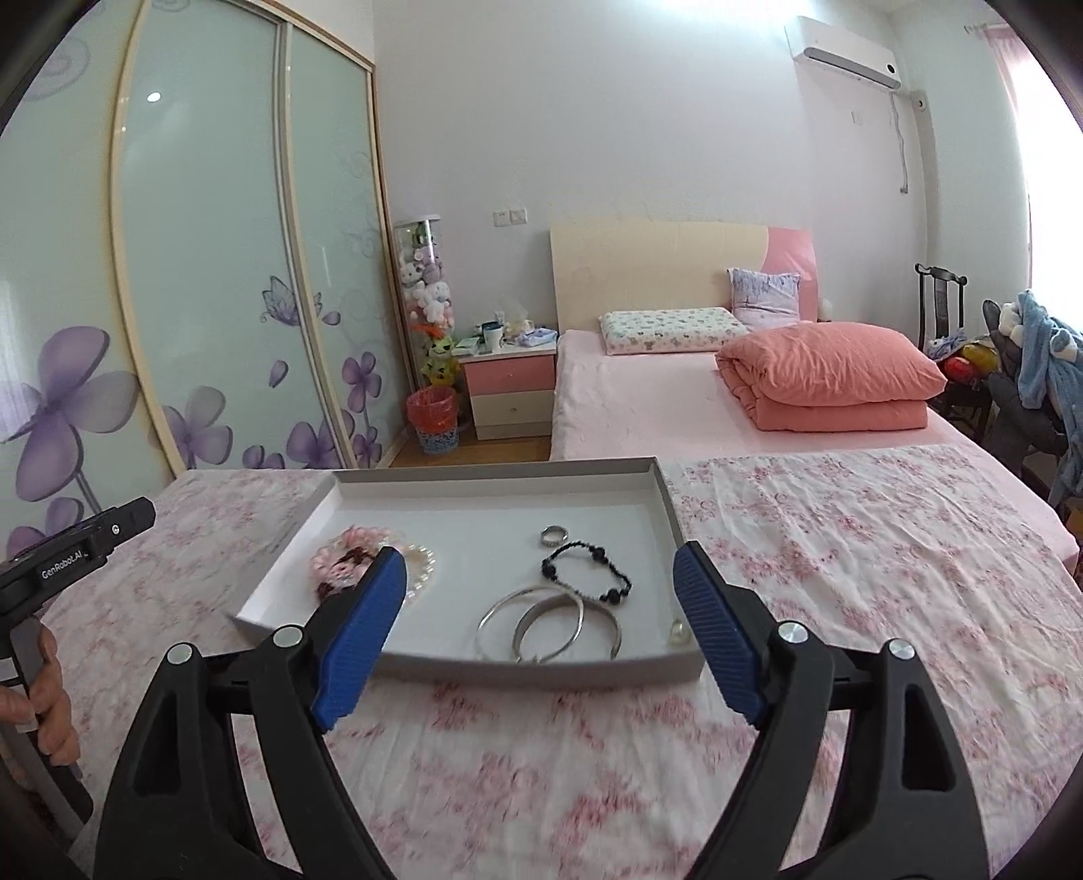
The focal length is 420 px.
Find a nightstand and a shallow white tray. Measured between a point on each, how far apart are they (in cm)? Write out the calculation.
Nightstand: at (509, 386), depth ~ 203.4 cm
Shallow white tray: at (482, 518), depth ~ 36.6 cm
Difference in the image plane ~ 34.2 cm
Depth difference = 203.4 - 36.6 = 166.8 cm
Straight-line distance = sqrt(difference in the image plane**2 + depth difference**2) = sqrt(34.2**2 + 166.8**2) = 170.3 cm
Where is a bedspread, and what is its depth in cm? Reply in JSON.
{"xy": [878, 545], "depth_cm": 25.9}
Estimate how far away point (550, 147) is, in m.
1.805
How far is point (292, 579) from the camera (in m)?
0.304
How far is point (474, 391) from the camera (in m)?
2.061
